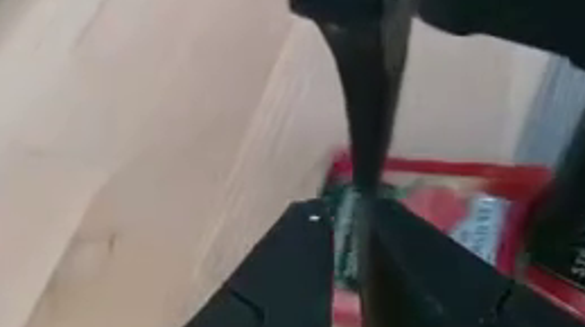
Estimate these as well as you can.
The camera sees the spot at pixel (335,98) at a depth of 11 in.
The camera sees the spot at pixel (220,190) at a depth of 11 in.
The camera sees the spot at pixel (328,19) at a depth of 8 in.
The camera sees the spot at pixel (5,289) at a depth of 10 in.
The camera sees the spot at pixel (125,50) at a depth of 13 in.
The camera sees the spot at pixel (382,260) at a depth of 4 in.
